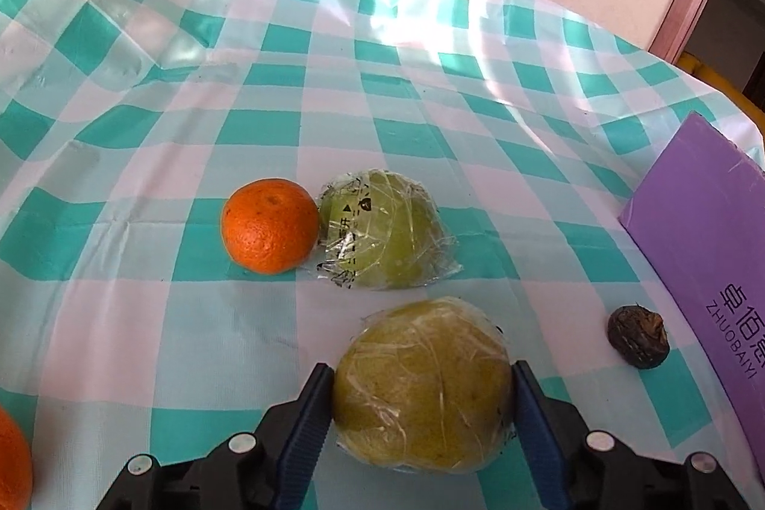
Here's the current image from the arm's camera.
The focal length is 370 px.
How far from the camera would you say the orange fruit located at 268,221 is? Tell me briefly. -> Somewhere near 0.131 m.
How wide does the yellow-green fruit located at 423,384 measure? Tell me briefly. -> I'd put it at 0.054 m.
For the log: distance between the dark fruit located at 636,333 and the orange fruit located at 268,221? Tell me briefly. -> roughly 0.182 m
